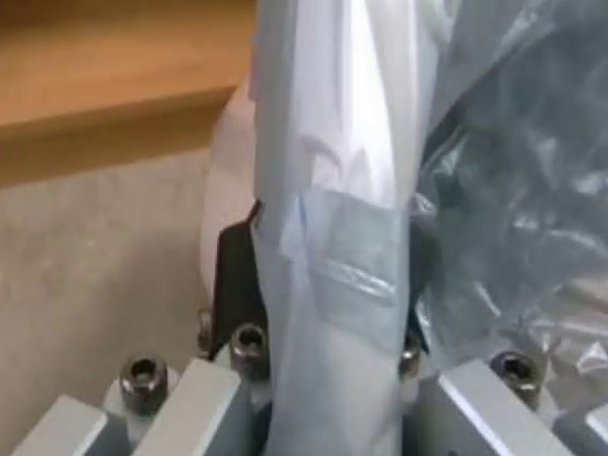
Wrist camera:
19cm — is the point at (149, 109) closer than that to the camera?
no
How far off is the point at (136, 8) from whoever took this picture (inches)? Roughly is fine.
19
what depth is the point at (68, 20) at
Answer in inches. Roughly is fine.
18
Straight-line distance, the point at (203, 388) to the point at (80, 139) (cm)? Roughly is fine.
40
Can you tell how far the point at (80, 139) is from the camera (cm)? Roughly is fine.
45
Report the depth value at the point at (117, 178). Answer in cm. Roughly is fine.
47
